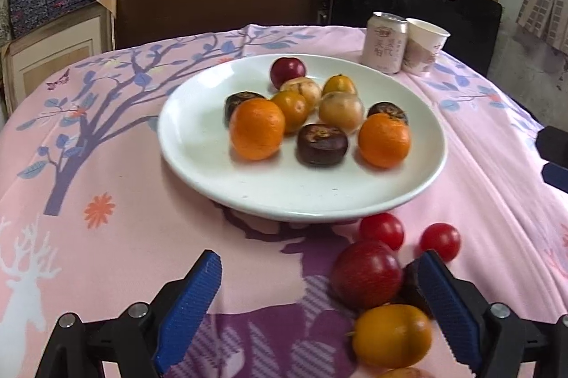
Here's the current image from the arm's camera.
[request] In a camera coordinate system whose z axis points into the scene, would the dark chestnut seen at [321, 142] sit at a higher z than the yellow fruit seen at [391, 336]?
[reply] yes
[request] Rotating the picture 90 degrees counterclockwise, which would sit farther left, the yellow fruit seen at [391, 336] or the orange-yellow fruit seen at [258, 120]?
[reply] the orange-yellow fruit
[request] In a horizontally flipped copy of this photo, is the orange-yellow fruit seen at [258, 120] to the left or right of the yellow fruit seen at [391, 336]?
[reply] right
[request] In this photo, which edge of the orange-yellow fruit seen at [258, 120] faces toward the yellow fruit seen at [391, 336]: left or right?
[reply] right
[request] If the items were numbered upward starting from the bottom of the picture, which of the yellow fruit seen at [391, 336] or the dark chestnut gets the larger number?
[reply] the dark chestnut
